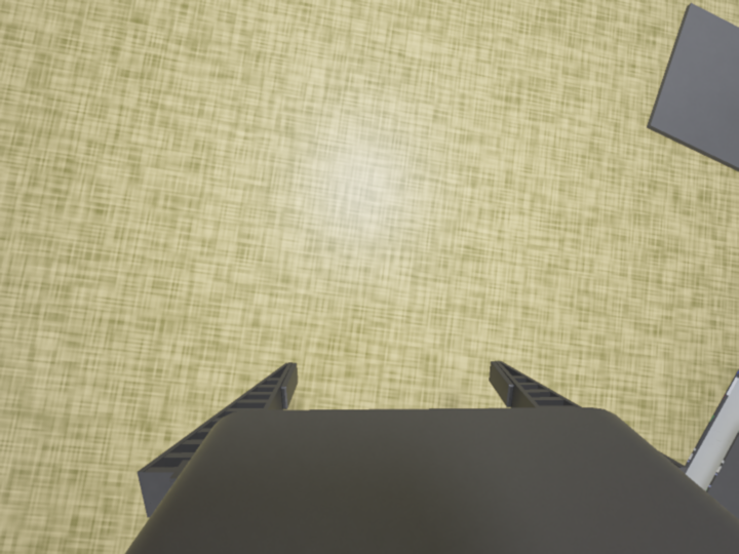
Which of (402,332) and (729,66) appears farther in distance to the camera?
(729,66)

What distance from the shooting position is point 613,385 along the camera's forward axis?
7.83 inches

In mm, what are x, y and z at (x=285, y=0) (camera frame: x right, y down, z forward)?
(-53, -177, 195)

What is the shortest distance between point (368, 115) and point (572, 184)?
143 millimetres

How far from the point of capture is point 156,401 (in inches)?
6.80

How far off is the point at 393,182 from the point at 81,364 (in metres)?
0.208

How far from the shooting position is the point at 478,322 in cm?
19.3

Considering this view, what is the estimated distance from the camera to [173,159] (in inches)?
7.18

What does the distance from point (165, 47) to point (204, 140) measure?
0.204 ft

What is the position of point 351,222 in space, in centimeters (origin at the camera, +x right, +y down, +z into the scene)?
(-1.1, -3.4, 19.0)

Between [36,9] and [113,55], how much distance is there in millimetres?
51

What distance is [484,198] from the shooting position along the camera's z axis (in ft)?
0.653

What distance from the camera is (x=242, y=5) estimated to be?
0.632ft

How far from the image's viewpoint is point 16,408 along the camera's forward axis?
6.54 inches

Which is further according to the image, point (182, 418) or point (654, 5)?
point (654, 5)

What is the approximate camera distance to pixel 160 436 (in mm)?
172
